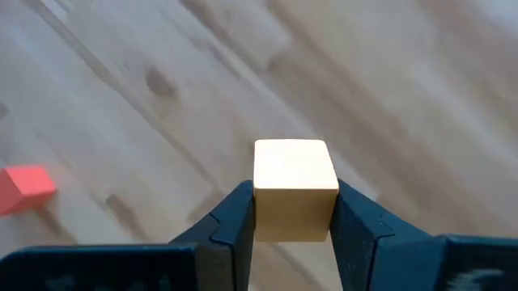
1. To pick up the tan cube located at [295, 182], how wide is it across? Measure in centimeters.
Somewhere near 2.8 centimeters.
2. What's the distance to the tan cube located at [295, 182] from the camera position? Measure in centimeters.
I'd estimate 9.0 centimeters.
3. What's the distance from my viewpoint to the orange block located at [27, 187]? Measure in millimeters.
Maybe 214 millimeters.
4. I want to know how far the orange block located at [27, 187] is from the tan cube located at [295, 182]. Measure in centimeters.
24.1 centimeters or so.
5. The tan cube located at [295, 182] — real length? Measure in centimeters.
About 4.0 centimeters.
